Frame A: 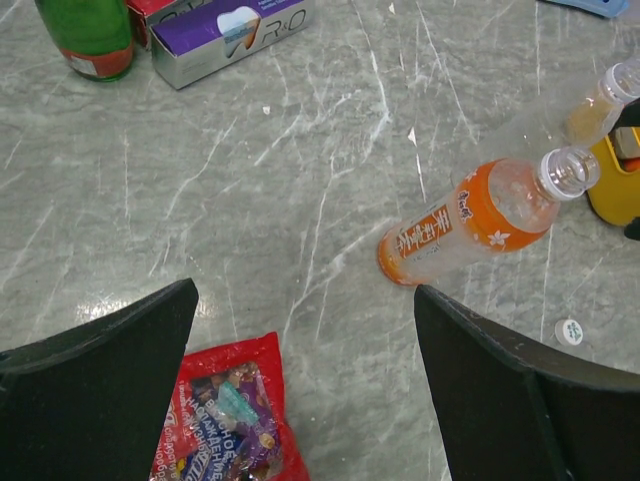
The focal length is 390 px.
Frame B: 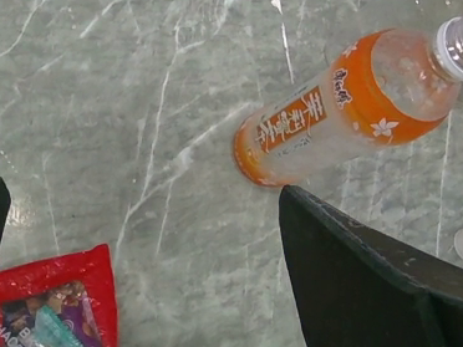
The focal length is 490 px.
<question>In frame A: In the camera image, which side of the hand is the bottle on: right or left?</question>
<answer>Right.</answer>
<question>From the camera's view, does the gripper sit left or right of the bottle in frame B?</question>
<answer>Left.</answer>
